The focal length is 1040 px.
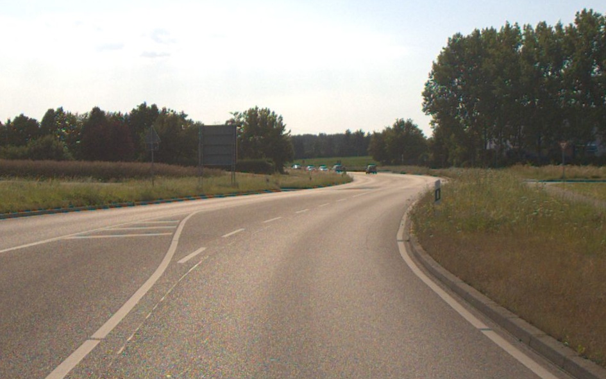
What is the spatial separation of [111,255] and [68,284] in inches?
165

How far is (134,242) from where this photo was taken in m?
20.3

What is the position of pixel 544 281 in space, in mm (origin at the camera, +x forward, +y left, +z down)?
(11942, -2700, 983)

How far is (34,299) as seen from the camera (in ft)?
37.3

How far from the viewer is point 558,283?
12236 mm

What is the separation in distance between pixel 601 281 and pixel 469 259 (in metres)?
2.19

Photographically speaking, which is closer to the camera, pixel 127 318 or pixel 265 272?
pixel 127 318

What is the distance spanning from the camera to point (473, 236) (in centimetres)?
1941

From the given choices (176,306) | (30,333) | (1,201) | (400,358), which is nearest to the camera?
(400,358)

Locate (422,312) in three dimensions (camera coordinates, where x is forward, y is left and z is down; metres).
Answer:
(11.23, -1.27, 1.25)

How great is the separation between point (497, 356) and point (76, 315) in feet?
13.9

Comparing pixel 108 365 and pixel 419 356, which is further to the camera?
pixel 419 356

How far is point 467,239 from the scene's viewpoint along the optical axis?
1844cm

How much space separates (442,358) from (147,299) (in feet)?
13.8

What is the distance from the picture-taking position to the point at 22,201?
32.0 meters

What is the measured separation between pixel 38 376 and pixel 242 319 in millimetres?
3334

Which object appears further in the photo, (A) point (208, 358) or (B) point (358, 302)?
(B) point (358, 302)

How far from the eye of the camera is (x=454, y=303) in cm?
1190

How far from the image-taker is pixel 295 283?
13.7 m

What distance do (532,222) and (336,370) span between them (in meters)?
14.5

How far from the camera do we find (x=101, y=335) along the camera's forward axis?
9.15 metres

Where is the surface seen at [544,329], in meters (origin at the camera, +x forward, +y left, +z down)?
(9.57, -2.16, 1.19)

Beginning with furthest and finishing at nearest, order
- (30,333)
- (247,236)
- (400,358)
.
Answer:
(247,236)
(30,333)
(400,358)
